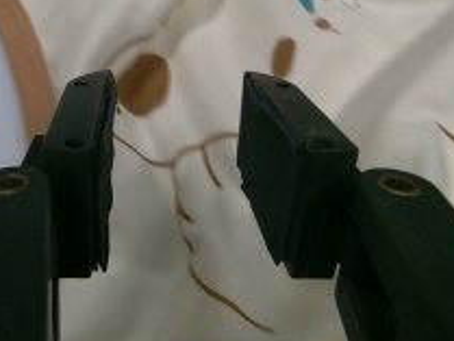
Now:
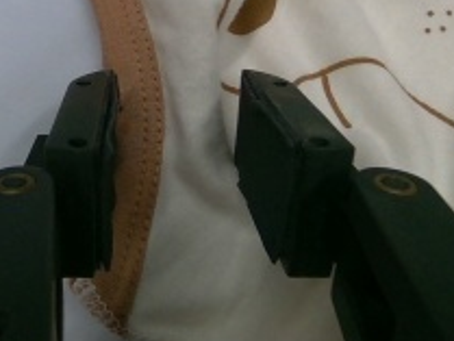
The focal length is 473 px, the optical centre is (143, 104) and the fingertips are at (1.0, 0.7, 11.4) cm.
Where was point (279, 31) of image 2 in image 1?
[170, 111]
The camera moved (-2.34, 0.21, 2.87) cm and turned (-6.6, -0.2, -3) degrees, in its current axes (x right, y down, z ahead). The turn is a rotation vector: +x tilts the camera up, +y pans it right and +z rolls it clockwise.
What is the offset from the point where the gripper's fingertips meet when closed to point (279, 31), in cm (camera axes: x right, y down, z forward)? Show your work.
Same point in image 1: (170, 111)
Lens distortion: small
Without the rotation = (170, 111) rotated by (6.6, 0.2, 3) degrees = (173, 58)
Parallax in x = 173 − 279 = -106 px
Pixels from centre = 173 − 143 = 30 px
Depth = (focal length × move right − pixels from centre × move ahead) ÷ parallax = (473 × (-2.34) − 30 × 2.87) ÷ (-106) = (-1106.82 − 86.1) ÷ (-106) = -1192.92 ÷ (-106) = 11.3 cm
Right of the camera = (x − centre x) × depth ÷ focal length = (279 − 143) × 11.3 ÷ 473 = 3.2 cm
Down from the camera = (y − centre y) × depth ÷ focal length = (31 − 104) × 11.3 ÷ 473 = -1.7 cm
From the fingertips = (right, down, depth) − fingertips = (3.2, -1.7, 11.3) − (1.0, 0.7, 11.4) = (2.2, -2.4, -0.1) cm
If I closed now, would that point be between the fingertips? no
